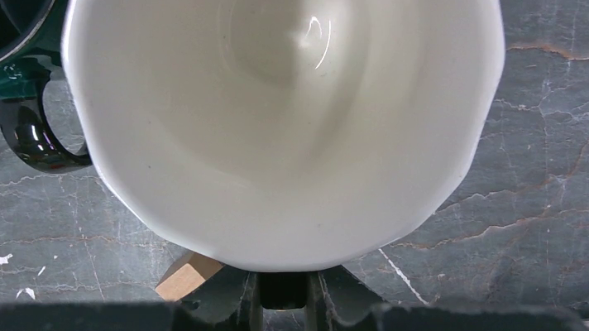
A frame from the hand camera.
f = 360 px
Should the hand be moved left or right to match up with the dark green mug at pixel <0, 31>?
It's left for the dark green mug at pixel <0, 31>.
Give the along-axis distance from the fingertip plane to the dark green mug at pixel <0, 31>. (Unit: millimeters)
That'd be 71 mm.
